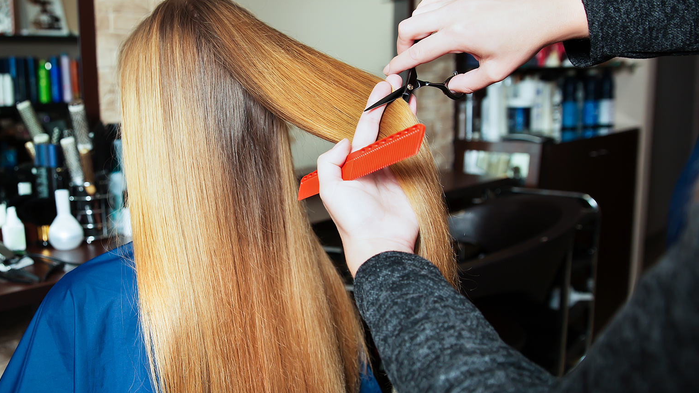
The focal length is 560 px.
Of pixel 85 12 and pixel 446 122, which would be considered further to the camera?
pixel 446 122

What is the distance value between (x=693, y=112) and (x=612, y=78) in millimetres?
1866

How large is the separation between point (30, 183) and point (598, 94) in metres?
3.35

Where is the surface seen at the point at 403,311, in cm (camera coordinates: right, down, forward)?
(5, 10, 52)

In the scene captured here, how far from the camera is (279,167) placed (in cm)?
93

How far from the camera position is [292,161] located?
0.95m

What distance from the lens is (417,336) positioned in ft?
1.61

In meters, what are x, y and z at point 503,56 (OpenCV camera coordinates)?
(0.20, -0.19, 0.75)

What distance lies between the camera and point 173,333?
80 cm

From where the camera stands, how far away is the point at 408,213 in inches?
30.0

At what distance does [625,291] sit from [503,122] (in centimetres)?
146

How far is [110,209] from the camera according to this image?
1779mm

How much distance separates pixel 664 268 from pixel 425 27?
19.7 inches

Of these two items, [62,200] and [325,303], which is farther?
[62,200]

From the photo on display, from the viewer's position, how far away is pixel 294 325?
90cm

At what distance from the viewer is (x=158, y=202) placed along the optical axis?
832 millimetres

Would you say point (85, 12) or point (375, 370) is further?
point (85, 12)

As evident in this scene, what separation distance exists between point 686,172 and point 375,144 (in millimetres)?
1416

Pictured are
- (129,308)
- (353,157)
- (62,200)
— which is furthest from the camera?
(62,200)

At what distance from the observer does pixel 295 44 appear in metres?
0.89

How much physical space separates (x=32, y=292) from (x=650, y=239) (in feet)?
14.2

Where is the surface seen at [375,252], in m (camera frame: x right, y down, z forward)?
(0.03, 0.06, 0.63)

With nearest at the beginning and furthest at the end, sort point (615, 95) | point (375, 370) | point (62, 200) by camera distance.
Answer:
point (375, 370) < point (62, 200) < point (615, 95)
